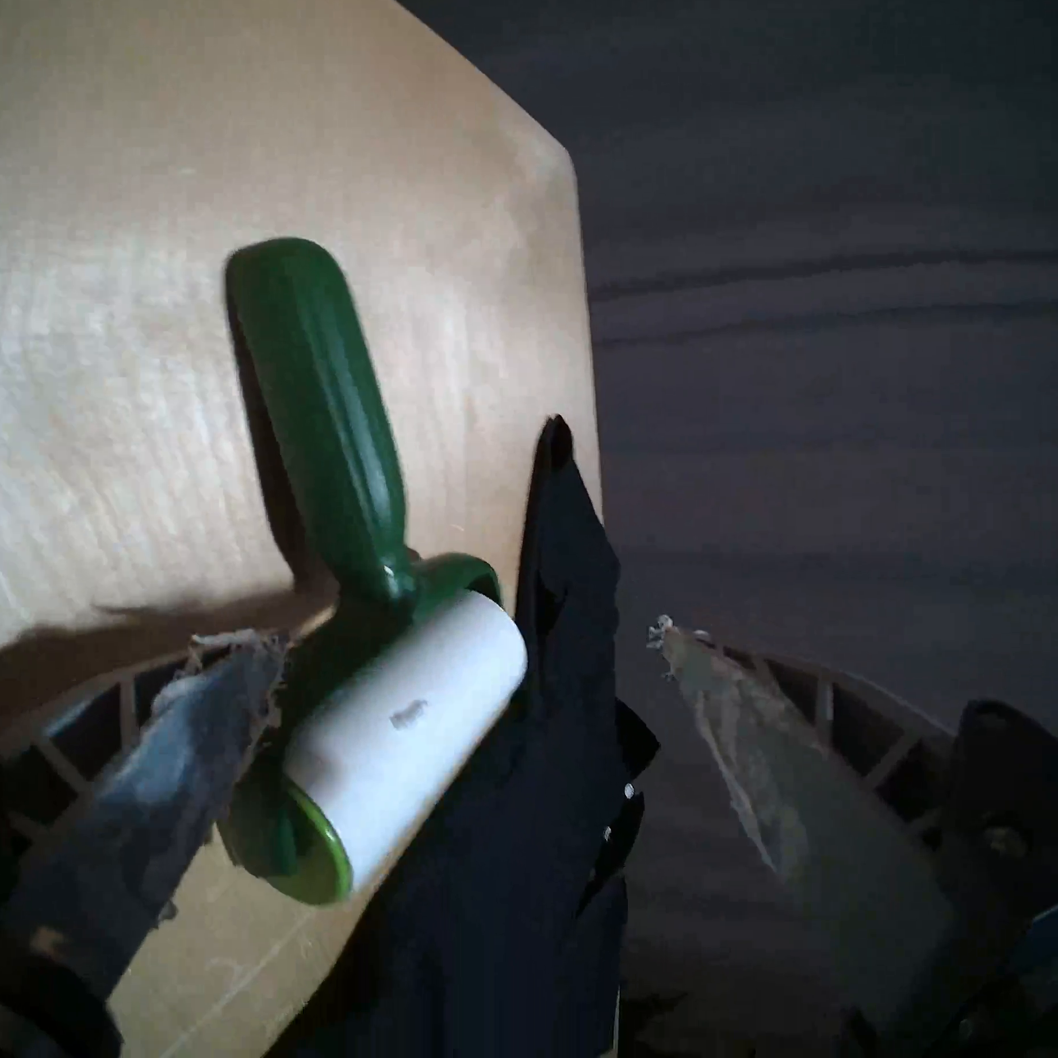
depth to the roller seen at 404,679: 6 in
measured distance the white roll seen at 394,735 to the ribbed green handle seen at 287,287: 4 in
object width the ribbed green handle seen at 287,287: 1 in
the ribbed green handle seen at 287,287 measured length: 4 in
